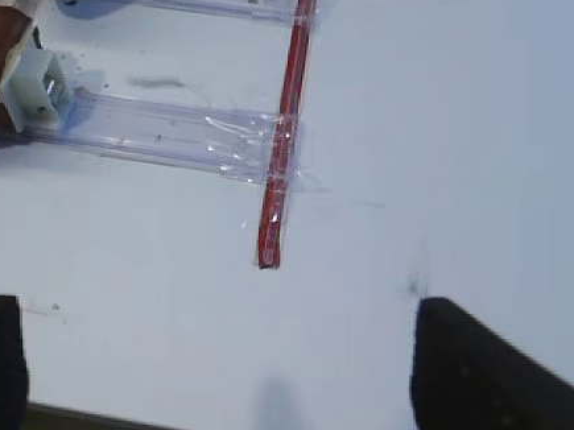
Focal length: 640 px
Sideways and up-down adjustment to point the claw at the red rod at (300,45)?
Jog 4.9 centimetres right and 0.2 centimetres up.
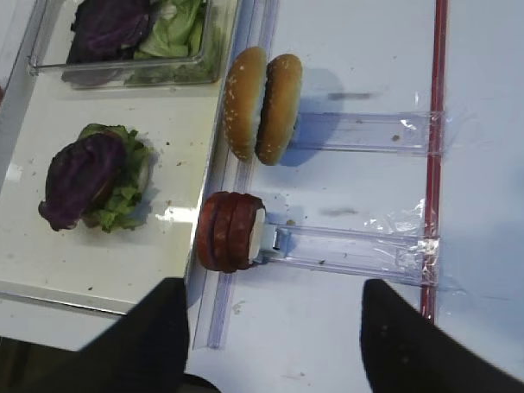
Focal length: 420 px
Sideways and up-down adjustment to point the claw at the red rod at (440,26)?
Jog 15.4 centimetres right and 7.4 centimetres up.
